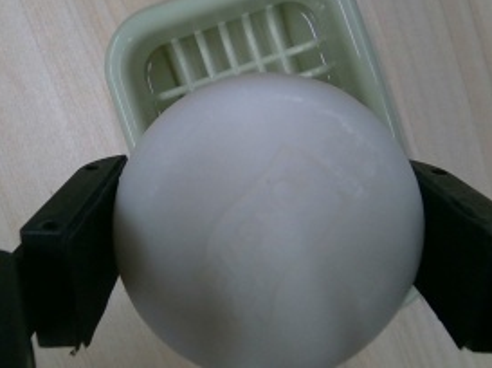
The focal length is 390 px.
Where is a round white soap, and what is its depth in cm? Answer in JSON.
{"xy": [269, 219], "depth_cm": 7.1}
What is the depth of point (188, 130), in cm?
7.3
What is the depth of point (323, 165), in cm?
7.1
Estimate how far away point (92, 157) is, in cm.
16.3
